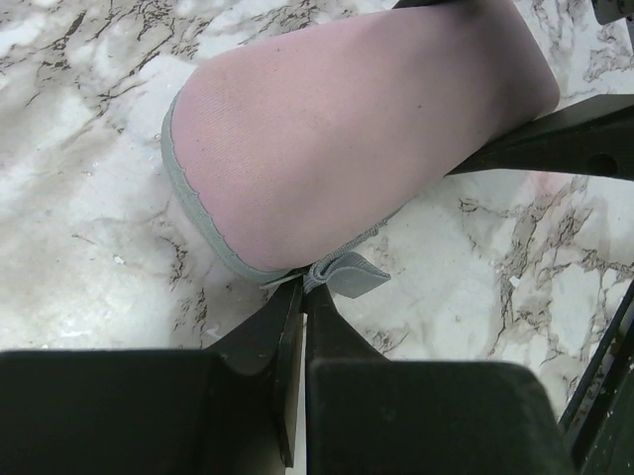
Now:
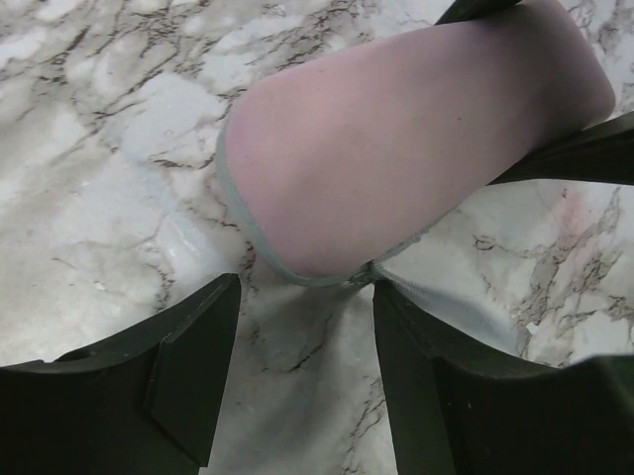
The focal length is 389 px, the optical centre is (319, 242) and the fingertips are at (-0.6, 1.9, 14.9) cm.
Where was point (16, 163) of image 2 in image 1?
[29, 147]
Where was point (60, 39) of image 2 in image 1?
[59, 24]
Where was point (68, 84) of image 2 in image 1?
[71, 68]
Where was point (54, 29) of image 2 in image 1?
[52, 14]
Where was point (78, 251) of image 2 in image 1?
[96, 228]
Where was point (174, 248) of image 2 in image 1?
[184, 222]
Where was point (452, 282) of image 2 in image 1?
[440, 242]
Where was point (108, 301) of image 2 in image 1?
[128, 273]
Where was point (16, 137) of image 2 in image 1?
[26, 121]
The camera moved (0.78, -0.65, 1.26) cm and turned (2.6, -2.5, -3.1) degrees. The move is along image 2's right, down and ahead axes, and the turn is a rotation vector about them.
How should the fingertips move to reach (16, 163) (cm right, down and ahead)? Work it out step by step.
In image 1: (29, 147)
Lens distortion: small
Without the rotation = (29, 147) rotated by (-2.6, 2.5, 3.1) degrees = (62, 154)
Parallax in x = 62 - 16 = 46 px
Pixels from centre = 62 - 319 = -257 px
Depth = (focal length * move right - pixels from centre * move ahead) / parallax = (389 * 0.78 - (-257) * 1.26) / 46 = (303.42 - (-323.82)) / 46 = 627.24 / 46 = 13.6 cm
Right of the camera ≈ -10.8 cm
Down from the camera ≈ -2.8 cm
From the fingertips = (right, down, depth) - fingertips = (-10.8, -2.8, 13.6) - (-0.6, 1.9, 14.9) = (-10.2, -4.7, -1.3) cm
Between the fingers? no
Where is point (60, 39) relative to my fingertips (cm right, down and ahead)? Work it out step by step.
In image 1: (59, 24)
Lens distortion: small
Without the rotation = (59, 24) rotated by (-2.6, 2.5, 3.1) degrees = (100, 40)
Parallax in x = 100 - 60 = 40 px
Pixels from centre = 100 - 319 = -219 px
Depth = (focal length * move right - pixels from centre * move ahead) / parallax = (389 * 0.78 - (-219) * 1.26) / 40 = (303.42 - (-275.94)) / 40 = 579.36 / 40 = 14.5 cm
Right of the camera ≈ -9.8 cm
Down from the camera ≈ -7.7 cm
From the fingertips = (right, down, depth) - fingertips = (-9.8, -7.7, 14.5) - (-0.6, 1.9, 14.9) = (-9.2, -9.6, -0.4) cm
Between the fingers? no
